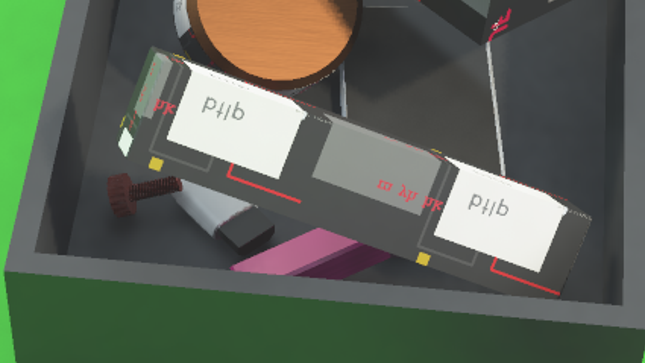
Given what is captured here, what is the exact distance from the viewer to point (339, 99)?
1.068m

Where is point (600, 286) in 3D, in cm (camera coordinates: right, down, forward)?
(12.3, 4.6, 100.1)

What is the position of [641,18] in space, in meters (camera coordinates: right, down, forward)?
(0.142, -0.072, 1.007)

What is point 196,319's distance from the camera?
920 mm

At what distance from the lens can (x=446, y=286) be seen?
999 mm

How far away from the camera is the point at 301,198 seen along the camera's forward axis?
3.014ft

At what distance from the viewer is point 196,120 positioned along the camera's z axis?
903 millimetres

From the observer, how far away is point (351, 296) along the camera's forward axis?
90.3cm

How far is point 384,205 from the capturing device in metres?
0.926

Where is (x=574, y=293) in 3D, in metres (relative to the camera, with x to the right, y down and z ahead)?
(0.111, 0.050, 0.998)

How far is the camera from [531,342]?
35.86 inches

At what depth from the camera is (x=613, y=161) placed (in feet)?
3.284
